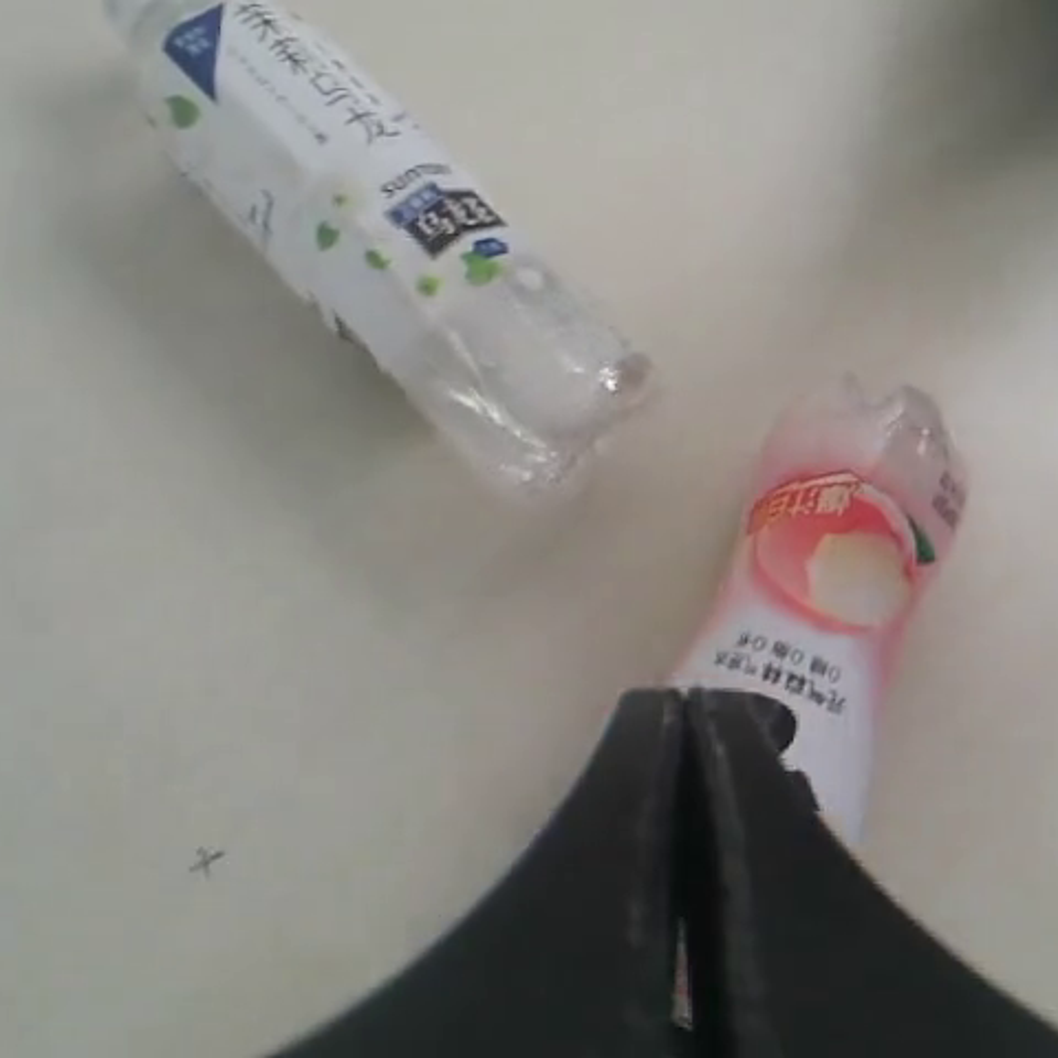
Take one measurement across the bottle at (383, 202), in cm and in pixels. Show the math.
Real span ≈ 6.1 cm
Endpoints: (295, 290), (440, 146)
Apparent span = √((440 − 295)² + (290 − 146)²) = 204 px
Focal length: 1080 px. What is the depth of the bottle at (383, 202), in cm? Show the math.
Distance = focal length × real span ÷ apparent span = 1080 × 6.1 ÷ 204 = 32.3 cm
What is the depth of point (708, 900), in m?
0.091
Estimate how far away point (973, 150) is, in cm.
43.6
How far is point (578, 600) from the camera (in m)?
0.350
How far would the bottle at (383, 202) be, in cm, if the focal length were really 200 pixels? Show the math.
Distance = focal length × real span ÷ apparent span = 200 × 6.1 ÷ 204 = 6.0 cm
